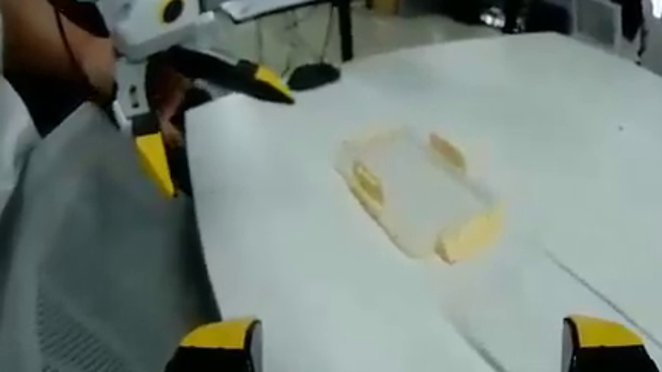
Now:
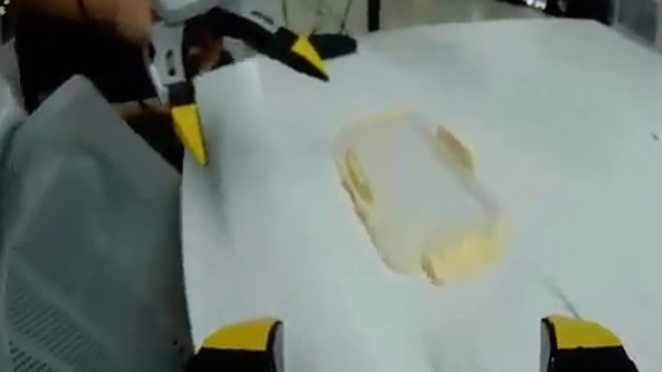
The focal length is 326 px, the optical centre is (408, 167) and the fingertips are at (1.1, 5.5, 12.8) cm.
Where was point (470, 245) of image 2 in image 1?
[475, 230]
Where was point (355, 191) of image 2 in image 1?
[366, 194]
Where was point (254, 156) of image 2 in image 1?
[260, 172]
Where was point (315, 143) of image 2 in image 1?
[317, 157]
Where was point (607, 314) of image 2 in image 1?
[607, 278]
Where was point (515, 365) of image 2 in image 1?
[534, 325]
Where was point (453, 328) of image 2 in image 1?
[471, 299]
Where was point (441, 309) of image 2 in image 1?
[457, 284]
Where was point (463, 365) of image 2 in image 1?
[486, 328]
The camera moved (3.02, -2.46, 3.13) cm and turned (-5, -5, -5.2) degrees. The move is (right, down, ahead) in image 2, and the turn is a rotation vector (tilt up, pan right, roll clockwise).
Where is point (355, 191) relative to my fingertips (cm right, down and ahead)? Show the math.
Same point in image 1: (366, 194)
Lens distortion: small
With the camera's turn undone = (366, 194) rotated by (5, 5, 5.2) degrees = (394, 163)
Parallax in x = 394 - 355 = 39 px
Pixels from centre = 394 - 408 = -14 px
Depth = (focal length · move right - pixels from centre · move ahead) / parallax = (326 · 3.02 - (-14) · 3.13) / 39 = (984.52 - (-43.82)) / 39 = 1028.34 / 39 = 26.4 cm
Right of the camera = (x - centre x) · depth / focal length = (355 - 408) · 26.4 / 326 = -4.3 cm
Down from the camera = (y - centre y) · depth / focal length = (191 - 167) · 26.4 / 326 = 1.9 cm
Offset = (right, down, depth) - fingertips = (-4.3, 1.9, 26.4) - (1.1, 5.5, 12.8) = (-5.4, -3.6, 13.6) cm
Would the fingertips close on that exact spot? no
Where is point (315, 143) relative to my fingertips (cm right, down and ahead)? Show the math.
Same point in image 1: (317, 157)
Lens distortion: small
With the camera's turn undone = (317, 157) rotated by (5, 5, 5.2) degrees = (349, 122)
Parallax in x = 349 - 315 = 34 px
Pixels from centre = 349 - 408 = -59 px
Depth = (focal length · move right - pixels from centre · move ahead) / parallax = (326 · 3.02 - (-59) · 3.13) / 34 = (984.52 - (-184.67)) / 34 = 1169.19 / 34 = 34.4 cm
Right of the camera ≈ -10.1 cm
Down from the camera ≈ -2.6 cm
Offset = (right, down, depth) - fingertips = (-10.1, -2.6, 34.4) - (1.1, 5.5, 12.8) = (-11.2, -8.1, 21.6) cm
Would the fingertips close on that exact spot? no
